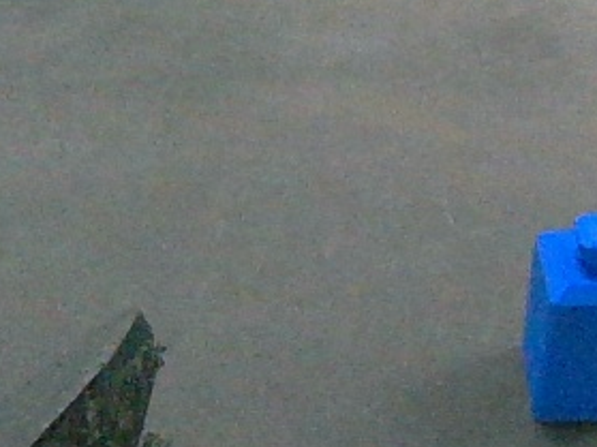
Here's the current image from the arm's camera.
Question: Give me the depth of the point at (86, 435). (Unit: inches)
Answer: 3.5in.

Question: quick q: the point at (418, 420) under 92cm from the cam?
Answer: Yes.

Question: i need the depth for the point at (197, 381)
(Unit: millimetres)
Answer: 401mm.

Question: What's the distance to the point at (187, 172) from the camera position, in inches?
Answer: 21.5in.

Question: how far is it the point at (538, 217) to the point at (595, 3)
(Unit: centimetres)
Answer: 37.2cm.

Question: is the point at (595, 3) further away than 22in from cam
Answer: Yes.

